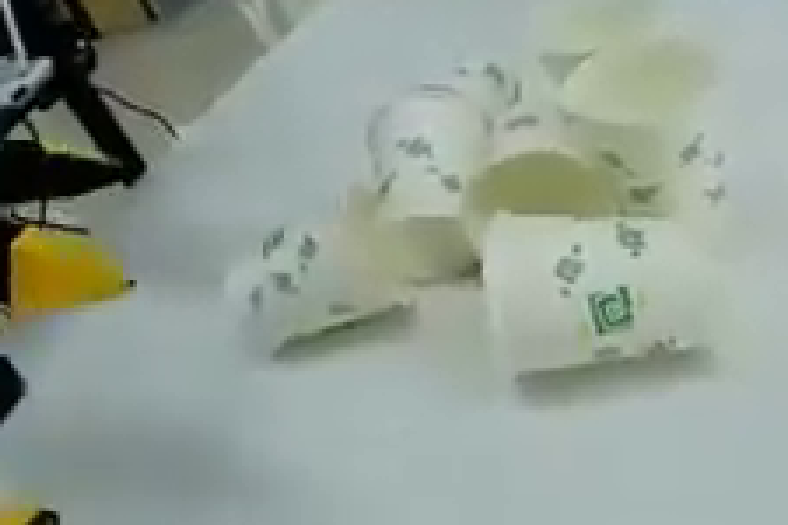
From the image, the width of the paper cup at pixel (586,288) is estimated at 5cm.
The actual length of the paper cup at pixel (586,288) is close to 9cm.
